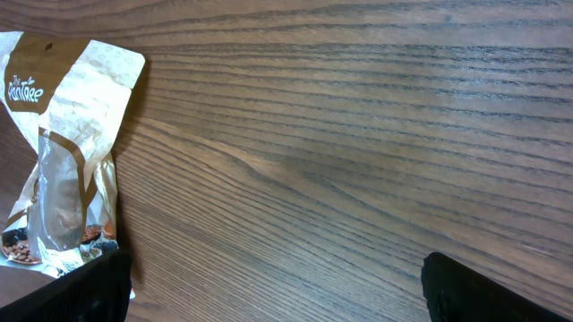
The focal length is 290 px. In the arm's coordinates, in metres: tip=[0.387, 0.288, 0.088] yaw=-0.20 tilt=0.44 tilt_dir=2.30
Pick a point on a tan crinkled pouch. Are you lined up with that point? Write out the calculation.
Tan crinkled pouch: at (70, 77)
Spot straight below the gripper: (337, 192)
Offset right in the picture ≈ -0.185 m
Offset up in the picture ≈ 0.073 m
Picture right, in the arm's axes = (cos(yaw), sin(yaw)) = (cos(-0.20), sin(-0.20)) = (0.980, -0.199)
Picture up, in the arm's axes = (-sin(yaw), cos(yaw)) = (0.199, 0.980)
Move = offset right · picture right + offset up · picture up = -0.185 · (0.980, -0.199) + 0.073 · (0.199, 0.980) = (-0.167, 0.108) m
New position = tip + move = (0.387, 0.288) + (-0.167, 0.108) = (0.220, 0.396) m
Length of the move = √((-0.167)² + 0.108²) = 0.199 m
Lined up (within 0.02 m)? 0.199 ≥ 0.02, so no
